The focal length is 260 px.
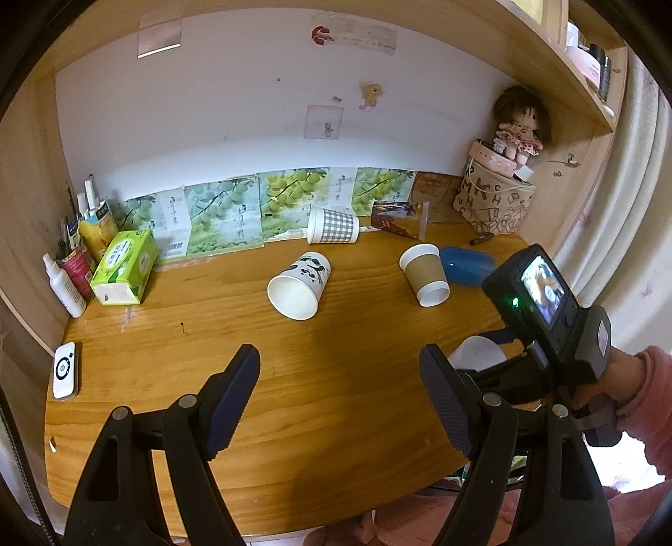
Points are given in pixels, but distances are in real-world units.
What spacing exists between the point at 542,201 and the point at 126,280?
0.959 m

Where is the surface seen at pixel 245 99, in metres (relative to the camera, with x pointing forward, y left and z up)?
(0.352, 0.162, 0.322)

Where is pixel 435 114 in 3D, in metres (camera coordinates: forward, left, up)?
(0.470, -0.226, 0.382)

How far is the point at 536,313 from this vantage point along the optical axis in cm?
13.8

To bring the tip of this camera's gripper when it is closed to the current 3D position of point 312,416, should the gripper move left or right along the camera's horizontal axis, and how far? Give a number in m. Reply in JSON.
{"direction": "left", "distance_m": 0.028}

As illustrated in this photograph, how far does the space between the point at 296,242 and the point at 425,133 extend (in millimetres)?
388

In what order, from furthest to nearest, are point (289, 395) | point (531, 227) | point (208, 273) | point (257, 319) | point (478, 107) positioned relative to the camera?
point (531, 227) > point (478, 107) > point (208, 273) > point (257, 319) > point (289, 395)

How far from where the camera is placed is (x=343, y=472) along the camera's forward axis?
22.3 centimetres

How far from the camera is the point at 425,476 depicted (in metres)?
0.219

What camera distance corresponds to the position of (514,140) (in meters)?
0.456

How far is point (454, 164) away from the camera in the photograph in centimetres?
58.7

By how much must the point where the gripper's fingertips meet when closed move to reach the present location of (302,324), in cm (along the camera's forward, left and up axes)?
(22.8, 4.8, -2.5)

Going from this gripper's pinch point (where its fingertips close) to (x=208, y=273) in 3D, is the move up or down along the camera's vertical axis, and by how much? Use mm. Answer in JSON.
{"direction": "up", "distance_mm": 49}

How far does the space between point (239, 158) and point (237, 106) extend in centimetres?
10.5

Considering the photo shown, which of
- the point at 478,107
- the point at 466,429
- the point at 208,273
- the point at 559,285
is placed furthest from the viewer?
the point at 478,107

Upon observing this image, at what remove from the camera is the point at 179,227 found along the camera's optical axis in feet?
1.569

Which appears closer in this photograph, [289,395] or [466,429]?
[466,429]

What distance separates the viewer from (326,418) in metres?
0.267

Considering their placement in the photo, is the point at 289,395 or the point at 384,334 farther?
the point at 384,334

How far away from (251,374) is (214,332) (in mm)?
266

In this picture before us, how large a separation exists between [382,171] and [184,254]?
46.0 centimetres

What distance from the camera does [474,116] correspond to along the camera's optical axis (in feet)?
1.603

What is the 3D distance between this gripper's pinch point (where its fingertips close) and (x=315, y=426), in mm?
184

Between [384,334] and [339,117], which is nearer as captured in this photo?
[384,334]

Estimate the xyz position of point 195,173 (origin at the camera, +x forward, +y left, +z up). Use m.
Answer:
(0.416, 0.276, 0.209)

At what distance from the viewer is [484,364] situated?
24.6 cm

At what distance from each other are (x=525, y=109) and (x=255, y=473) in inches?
34.28
